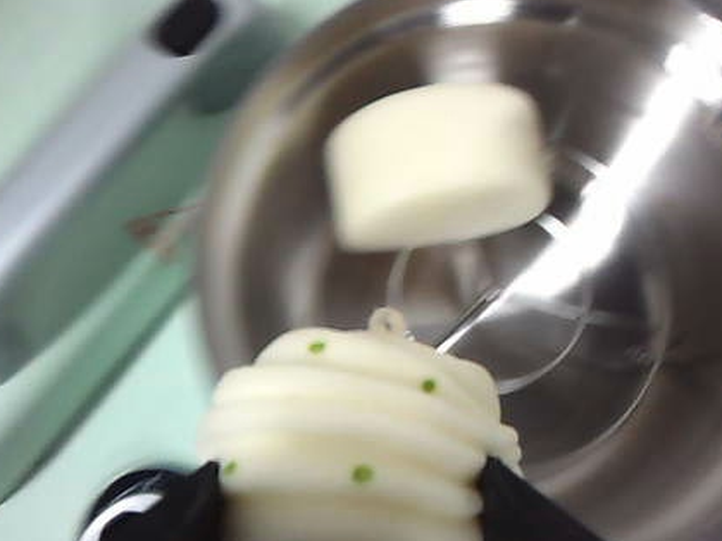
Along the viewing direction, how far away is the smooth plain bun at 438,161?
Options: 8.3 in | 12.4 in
8.3 in
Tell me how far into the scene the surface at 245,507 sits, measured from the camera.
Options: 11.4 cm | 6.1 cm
11.4 cm
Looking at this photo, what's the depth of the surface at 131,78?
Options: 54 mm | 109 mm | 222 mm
222 mm
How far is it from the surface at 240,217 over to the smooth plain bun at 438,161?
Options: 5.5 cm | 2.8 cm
5.5 cm
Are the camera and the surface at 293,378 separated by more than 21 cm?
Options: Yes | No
No
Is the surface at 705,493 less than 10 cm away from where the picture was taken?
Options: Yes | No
No
